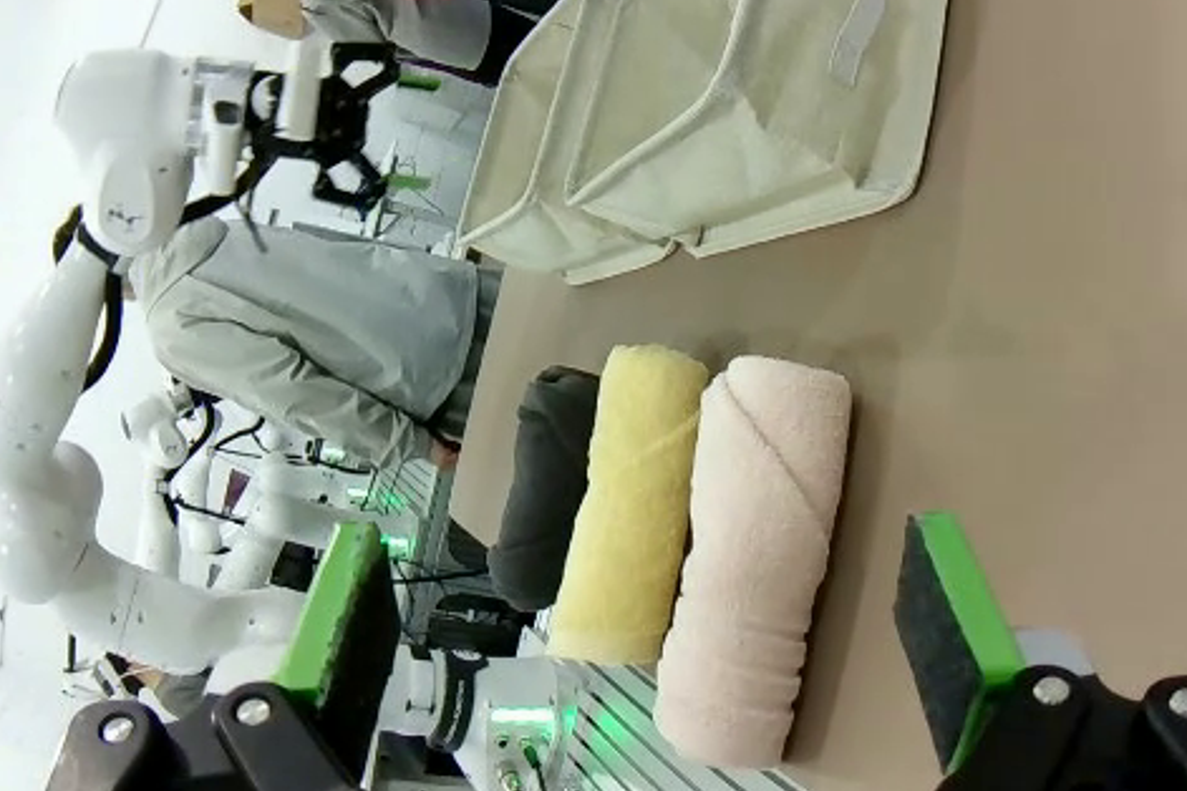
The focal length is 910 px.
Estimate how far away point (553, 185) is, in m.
0.724
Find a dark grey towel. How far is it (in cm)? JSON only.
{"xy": [558, 401], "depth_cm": 75.0}
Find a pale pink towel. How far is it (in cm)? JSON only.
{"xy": [772, 439], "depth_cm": 45.8}
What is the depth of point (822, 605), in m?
0.468
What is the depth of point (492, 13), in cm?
382.8
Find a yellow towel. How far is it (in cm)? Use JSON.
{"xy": [621, 578], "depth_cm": 58.0}
